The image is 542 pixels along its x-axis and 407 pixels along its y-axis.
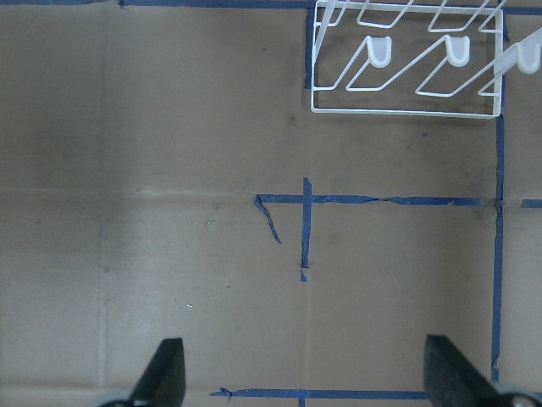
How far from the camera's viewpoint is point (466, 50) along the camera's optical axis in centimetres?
32.8

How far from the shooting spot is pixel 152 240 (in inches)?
19.08

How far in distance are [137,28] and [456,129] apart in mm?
413

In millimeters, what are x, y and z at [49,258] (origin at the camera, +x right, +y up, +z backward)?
(-275, -67, -483)

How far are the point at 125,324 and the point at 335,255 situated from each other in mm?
272

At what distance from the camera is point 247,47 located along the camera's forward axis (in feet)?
1.592

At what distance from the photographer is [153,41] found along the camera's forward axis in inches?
19.07

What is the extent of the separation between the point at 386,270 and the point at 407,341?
9.2cm

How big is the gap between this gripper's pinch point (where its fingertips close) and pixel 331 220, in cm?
33.4

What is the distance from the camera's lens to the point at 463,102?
487mm

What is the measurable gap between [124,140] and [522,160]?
49.4cm

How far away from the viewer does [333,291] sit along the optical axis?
0.486 m

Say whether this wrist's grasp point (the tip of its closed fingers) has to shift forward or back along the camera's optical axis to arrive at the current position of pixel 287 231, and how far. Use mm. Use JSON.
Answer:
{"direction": "forward", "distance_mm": 326}

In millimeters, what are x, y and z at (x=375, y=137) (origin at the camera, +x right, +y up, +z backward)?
(127, 81, -487)

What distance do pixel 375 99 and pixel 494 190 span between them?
186 millimetres

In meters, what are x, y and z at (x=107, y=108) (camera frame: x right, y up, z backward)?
(-0.203, 0.116, -0.484)

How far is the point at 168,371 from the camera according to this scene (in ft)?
0.405

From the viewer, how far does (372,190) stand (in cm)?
48.7

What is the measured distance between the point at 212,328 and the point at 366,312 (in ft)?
0.627

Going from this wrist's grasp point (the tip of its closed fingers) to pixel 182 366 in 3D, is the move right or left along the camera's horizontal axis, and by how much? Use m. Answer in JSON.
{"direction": "left", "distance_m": 0.045}

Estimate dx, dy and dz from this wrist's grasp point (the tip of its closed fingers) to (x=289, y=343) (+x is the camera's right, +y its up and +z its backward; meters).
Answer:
(0.008, -0.115, -0.326)

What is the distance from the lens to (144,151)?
1.589 ft
